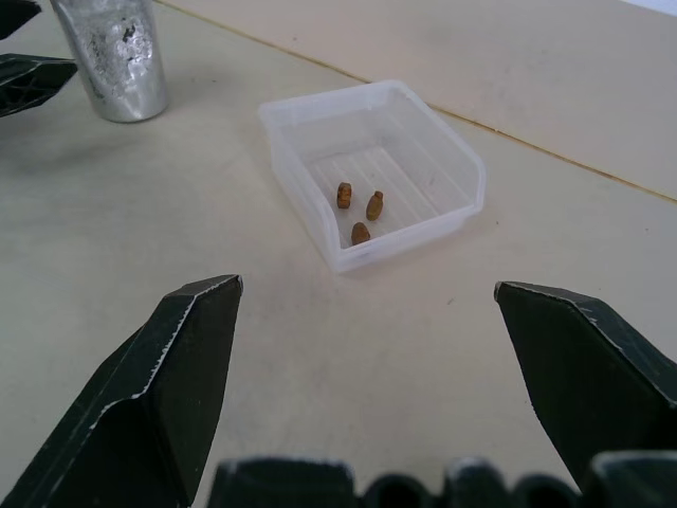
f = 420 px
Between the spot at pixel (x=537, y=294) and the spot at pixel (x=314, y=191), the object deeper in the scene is the spot at pixel (x=314, y=191).
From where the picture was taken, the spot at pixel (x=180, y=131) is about 30.8 centimetres away.
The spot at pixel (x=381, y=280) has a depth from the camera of 24.6 centimetres.
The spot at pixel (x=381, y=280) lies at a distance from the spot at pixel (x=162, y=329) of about 18.8 centimetres.
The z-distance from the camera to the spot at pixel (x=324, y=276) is 24.4 centimetres.
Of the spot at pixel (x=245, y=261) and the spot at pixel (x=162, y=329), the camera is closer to the spot at pixel (x=162, y=329).
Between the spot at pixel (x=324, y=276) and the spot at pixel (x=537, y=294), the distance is 16.5 centimetres.
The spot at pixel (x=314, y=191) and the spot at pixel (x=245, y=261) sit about 5.8 centimetres from each other.
